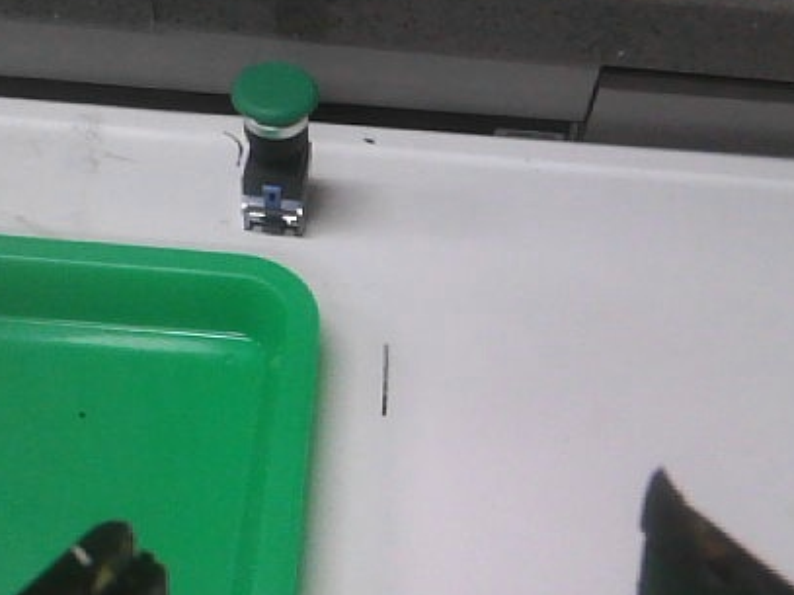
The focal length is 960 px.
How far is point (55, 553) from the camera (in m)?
0.357
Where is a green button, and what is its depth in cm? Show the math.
Position in the image: (276, 92)
Endpoints: (233, 94), (317, 94)
Span in pixels = 317 − 233 = 84 px
Actual span ≈ 3.6 cm
Distance from the camera = focal length × actual span / span in pixels = 960 × 3.6 / 84 = 41.1 cm
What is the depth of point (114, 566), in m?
0.098
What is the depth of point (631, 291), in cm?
46.4
